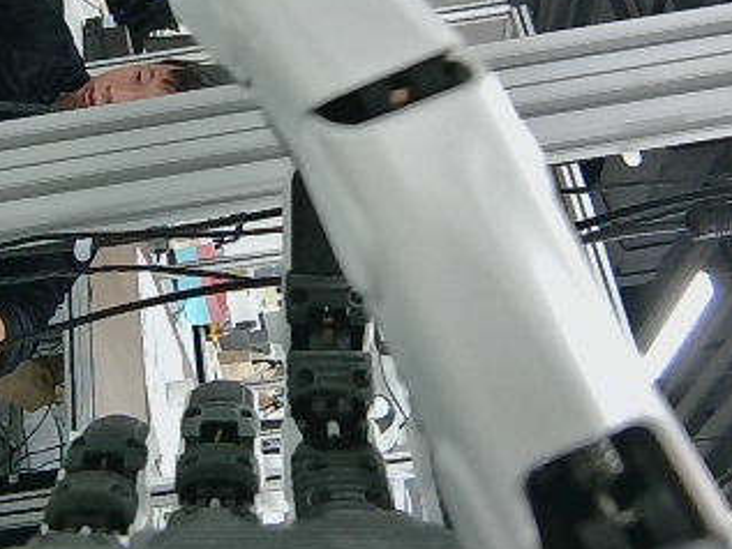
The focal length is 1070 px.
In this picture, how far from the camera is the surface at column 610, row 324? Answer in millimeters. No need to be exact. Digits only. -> 82
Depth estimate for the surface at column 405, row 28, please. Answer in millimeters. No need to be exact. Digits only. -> 94
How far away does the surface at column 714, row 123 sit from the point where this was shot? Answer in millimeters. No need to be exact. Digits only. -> 544
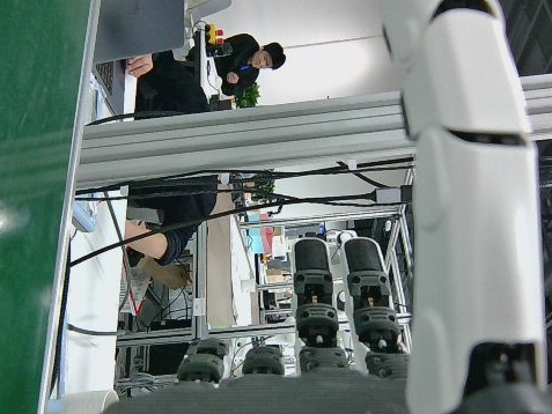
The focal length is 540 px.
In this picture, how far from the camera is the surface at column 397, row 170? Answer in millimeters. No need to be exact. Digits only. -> 670
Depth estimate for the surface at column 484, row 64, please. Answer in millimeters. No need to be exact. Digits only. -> 75
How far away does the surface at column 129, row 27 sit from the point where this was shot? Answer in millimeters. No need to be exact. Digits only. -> 1202
